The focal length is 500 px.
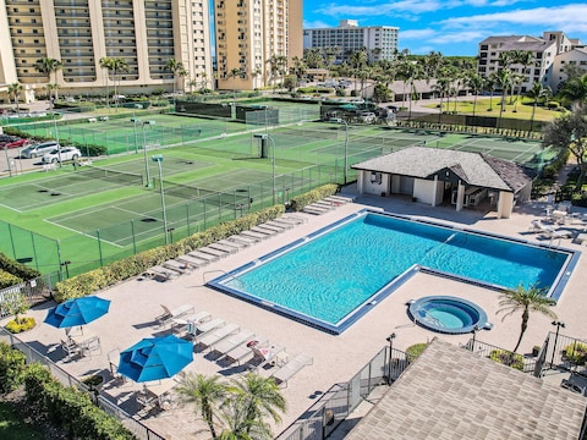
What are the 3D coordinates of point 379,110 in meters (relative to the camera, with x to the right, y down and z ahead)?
(13.30, -16.88, 77.25)

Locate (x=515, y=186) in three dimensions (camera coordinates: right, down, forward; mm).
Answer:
(14169, -2147, 31931)

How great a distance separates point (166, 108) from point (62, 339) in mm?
65593

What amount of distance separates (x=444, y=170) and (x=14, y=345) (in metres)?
26.5

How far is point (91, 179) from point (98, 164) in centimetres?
574

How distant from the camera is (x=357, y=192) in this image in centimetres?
3841

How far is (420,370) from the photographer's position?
13.5 metres

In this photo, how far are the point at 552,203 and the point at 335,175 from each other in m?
15.8

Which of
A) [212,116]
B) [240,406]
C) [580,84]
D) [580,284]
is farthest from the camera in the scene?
[212,116]

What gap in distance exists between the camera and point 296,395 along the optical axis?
15570 mm

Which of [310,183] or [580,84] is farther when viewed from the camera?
[580,84]

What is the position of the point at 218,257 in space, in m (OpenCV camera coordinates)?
(-3.90, 1.94, 26.05)

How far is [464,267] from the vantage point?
85.9 ft

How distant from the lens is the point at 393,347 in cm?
1823

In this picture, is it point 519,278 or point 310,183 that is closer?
point 519,278

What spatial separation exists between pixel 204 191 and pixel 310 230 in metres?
7.79

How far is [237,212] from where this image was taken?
102ft

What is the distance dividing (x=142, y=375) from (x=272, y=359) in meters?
4.60

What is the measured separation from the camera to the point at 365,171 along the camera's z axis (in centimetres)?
3788

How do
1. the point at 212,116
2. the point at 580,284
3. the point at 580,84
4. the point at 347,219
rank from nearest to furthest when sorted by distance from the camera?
the point at 580,284
the point at 347,219
the point at 580,84
the point at 212,116

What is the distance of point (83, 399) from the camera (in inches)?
528

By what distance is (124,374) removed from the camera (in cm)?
1437

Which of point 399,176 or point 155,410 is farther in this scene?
point 399,176
